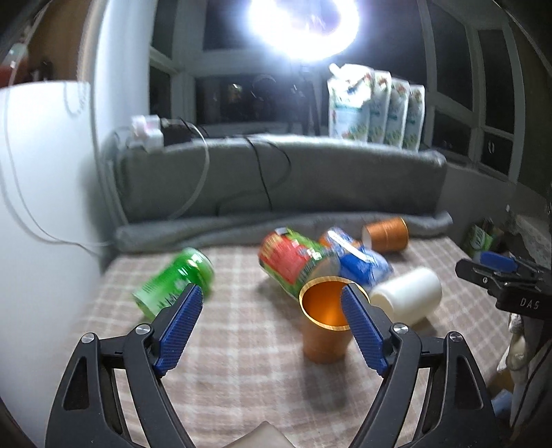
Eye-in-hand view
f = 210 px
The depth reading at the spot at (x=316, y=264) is 254 millimetres.
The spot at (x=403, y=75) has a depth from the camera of 910 millimetres.
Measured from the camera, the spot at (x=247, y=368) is 205 millimetres away.
